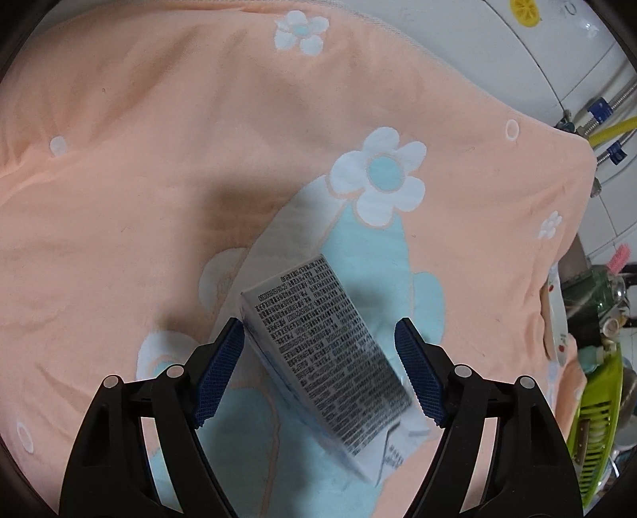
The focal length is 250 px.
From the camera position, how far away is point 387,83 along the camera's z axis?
137mm

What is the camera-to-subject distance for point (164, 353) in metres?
0.12

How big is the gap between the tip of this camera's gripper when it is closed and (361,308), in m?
0.06

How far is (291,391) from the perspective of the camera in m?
0.09

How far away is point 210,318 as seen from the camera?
0.449 ft

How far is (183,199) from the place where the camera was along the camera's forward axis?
0.15 metres

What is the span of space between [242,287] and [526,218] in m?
0.32

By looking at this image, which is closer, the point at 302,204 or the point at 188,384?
the point at 188,384

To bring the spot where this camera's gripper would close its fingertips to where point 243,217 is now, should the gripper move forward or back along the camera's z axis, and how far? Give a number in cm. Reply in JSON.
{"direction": "forward", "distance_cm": 3.9}

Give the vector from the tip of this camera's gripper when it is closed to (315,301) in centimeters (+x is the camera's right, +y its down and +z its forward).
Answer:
(-0.2, -1.7, -3.2)

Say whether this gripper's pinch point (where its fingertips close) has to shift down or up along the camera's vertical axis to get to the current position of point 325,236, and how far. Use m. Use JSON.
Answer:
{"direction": "up", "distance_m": 0.051}

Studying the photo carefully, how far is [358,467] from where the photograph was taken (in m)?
0.07

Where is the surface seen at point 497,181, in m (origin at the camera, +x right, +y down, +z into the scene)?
(0.192, -0.082, 0.208)

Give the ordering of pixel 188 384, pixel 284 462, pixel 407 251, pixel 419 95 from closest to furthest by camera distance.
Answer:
pixel 188 384 < pixel 284 462 < pixel 419 95 < pixel 407 251

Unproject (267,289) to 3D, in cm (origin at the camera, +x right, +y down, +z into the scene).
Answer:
(-2.1, 1.3, 9.5)

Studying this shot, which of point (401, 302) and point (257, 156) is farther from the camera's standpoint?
point (401, 302)

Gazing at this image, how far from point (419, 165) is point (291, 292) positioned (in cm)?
18.3

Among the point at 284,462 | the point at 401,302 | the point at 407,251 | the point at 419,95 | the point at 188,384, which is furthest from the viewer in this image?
the point at 407,251

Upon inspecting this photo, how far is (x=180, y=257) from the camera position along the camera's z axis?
142 mm

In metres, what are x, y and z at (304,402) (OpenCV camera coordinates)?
(-0.006, 0.056, 0.083)

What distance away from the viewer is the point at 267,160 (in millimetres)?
172

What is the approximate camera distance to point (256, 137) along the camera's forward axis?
0.512 feet

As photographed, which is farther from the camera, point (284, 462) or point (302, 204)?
point (302, 204)

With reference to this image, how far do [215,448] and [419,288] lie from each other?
0.662 feet

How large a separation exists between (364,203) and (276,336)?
160 mm

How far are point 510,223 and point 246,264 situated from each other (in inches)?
11.47

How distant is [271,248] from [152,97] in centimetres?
14.0
